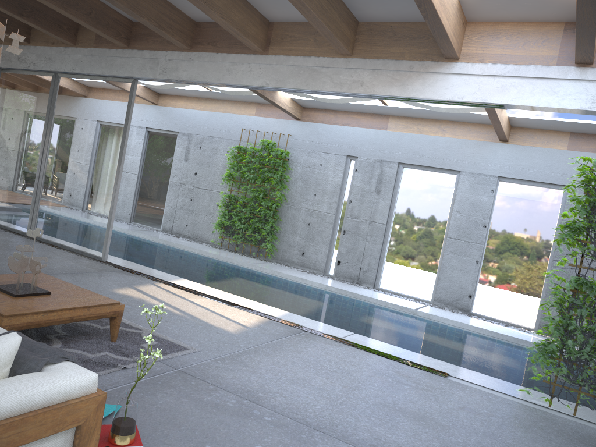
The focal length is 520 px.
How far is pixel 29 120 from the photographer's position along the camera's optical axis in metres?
8.69

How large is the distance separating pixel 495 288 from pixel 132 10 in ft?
23.3

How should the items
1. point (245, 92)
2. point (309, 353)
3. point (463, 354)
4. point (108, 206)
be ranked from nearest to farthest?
point (309, 353)
point (463, 354)
point (108, 206)
point (245, 92)

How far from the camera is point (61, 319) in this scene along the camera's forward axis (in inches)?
150

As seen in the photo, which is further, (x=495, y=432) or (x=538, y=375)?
(x=538, y=375)

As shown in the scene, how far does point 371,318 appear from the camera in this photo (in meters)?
7.57

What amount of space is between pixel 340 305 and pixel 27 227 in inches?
210

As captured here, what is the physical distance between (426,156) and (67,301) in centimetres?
721

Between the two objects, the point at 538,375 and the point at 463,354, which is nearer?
the point at 538,375

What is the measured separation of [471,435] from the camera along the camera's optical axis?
382 centimetres

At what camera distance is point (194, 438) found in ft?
9.85

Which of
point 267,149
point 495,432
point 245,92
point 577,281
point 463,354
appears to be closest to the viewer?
point 495,432

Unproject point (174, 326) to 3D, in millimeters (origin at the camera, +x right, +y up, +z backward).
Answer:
(-1230, -1021, -5132)

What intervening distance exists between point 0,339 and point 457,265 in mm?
8170

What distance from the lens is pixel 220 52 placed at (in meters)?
6.60

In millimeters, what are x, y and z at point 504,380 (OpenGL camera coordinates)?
(2265, -1722, -5666)

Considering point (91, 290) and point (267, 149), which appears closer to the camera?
point (91, 290)

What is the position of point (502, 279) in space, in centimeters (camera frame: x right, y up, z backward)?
(354, -96, -894)

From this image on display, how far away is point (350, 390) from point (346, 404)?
32 cm

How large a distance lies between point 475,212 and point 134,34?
6.29m

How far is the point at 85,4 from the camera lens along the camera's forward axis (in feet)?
21.9

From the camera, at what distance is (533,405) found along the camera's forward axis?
15.8 feet

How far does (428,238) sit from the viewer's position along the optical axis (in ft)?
31.5
